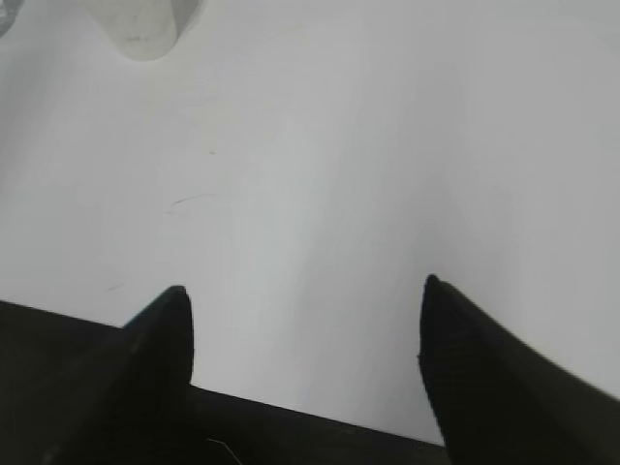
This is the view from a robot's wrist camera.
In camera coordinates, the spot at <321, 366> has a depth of 32 centimeters.
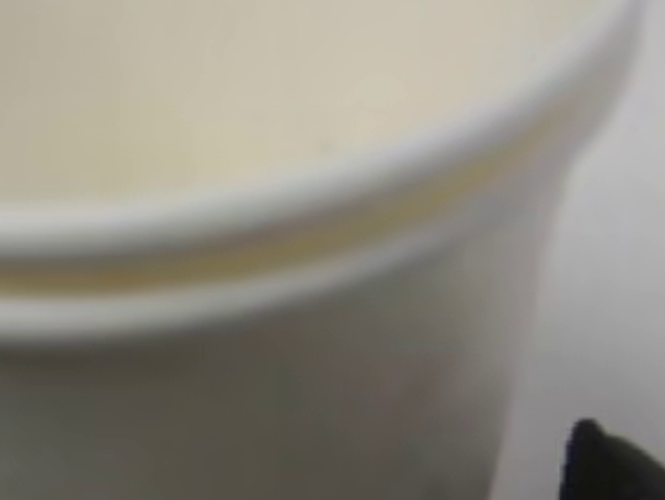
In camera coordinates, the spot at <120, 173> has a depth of 13 centimeters.
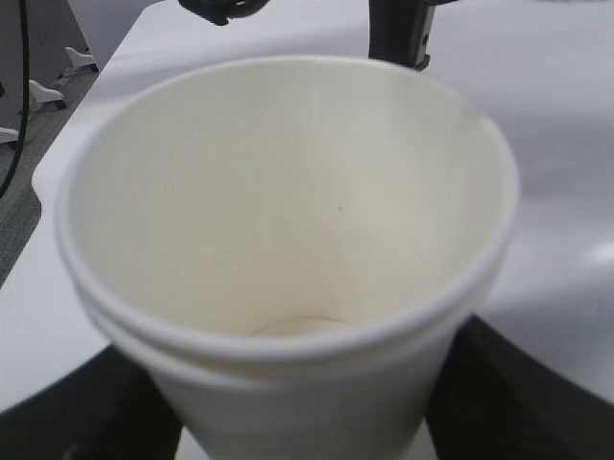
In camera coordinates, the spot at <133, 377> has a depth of 8 centimeters.
